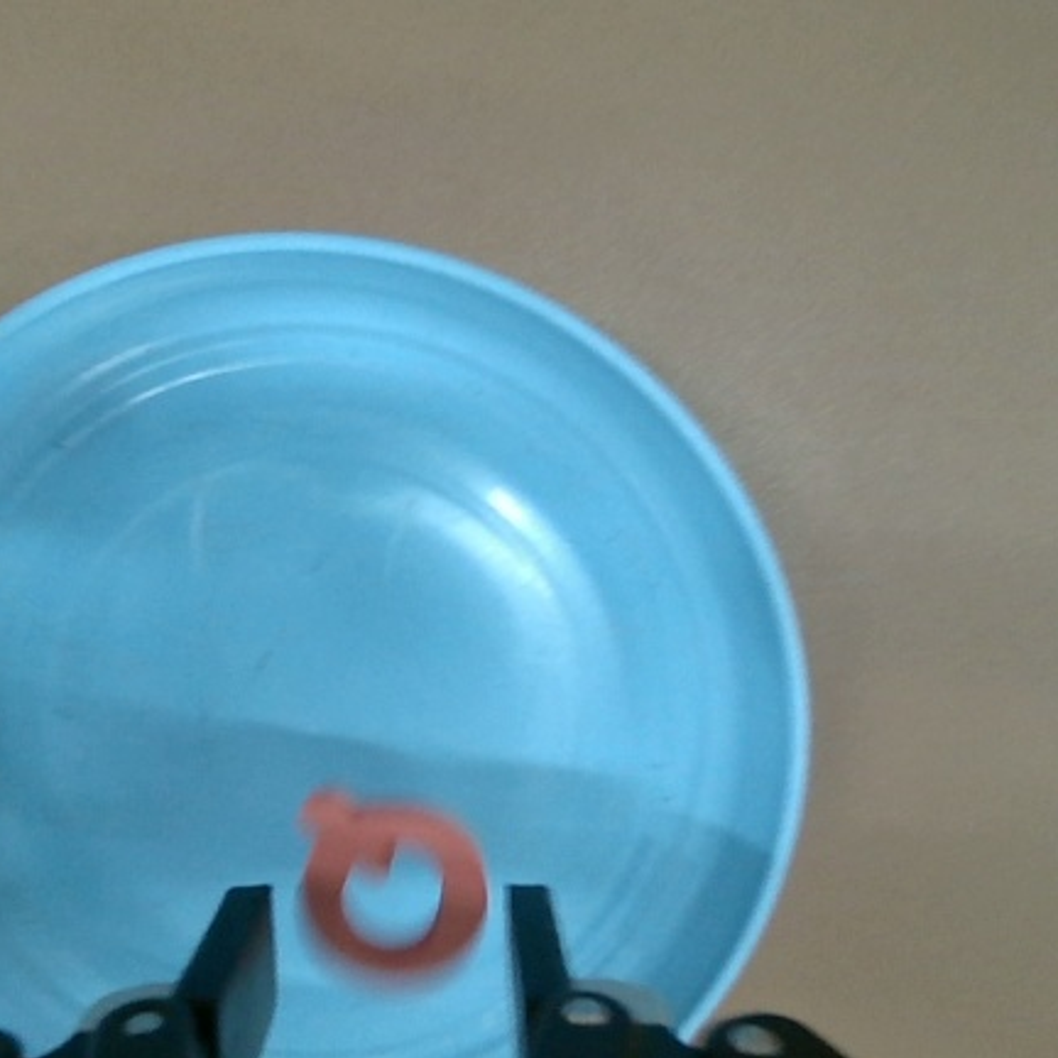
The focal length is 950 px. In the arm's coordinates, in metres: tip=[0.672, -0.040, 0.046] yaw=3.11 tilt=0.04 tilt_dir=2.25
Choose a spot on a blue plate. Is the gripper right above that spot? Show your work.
Blue plate: pixel (265, 520)
Spot straight below the gripper: (392, 844)
Gap right in the picture ≈ -0.024 m
Gap up in the picture ≈ 0.070 m
Picture right, in the arm's axes = (cos(yaw), sin(yaw)) = (cos(3.11), sin(3.11)) = (-1.000, 0.032)
Picture up, in the arm's axes = (-sin(yaw), cos(yaw)) = (-0.032, -1.000)
Move = gap right × picture right + gap up × picture up = -0.024 × (-1.000, 0.032) + 0.070 × (-0.032, -1.000) = (0.022, -0.071) m
New position = tip + move = (0.672, -0.040) + (0.022, -0.071) = (0.694, -0.111) m
Length of the move = √(0.022² + (-0.071)²) = 0.074 m
Lined up (within 0.02 m)? 0.074 ≥ 0.02, so no
